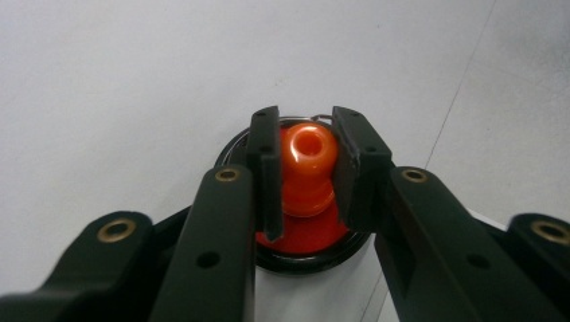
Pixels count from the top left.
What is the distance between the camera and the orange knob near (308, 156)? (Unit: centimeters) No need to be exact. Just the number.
10
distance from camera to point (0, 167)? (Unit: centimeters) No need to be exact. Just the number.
13
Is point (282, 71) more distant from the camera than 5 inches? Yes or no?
yes
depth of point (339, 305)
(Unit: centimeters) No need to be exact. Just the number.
11
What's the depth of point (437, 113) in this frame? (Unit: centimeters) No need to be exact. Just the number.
15
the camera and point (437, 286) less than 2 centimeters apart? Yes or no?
no
